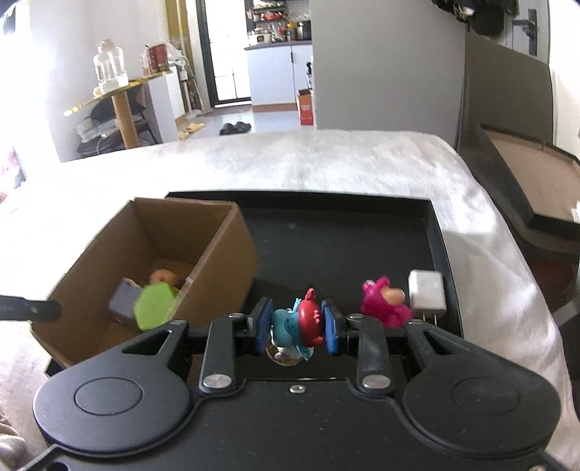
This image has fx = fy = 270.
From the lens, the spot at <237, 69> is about 2.70 m away.
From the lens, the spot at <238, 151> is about 0.63 m away.
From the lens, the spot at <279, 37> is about 2.17 m away.
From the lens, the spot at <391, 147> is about 0.56 m away.
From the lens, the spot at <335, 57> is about 1.23 m away.
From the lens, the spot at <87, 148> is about 1.22 m away.
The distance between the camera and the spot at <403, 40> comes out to 1.10 m.
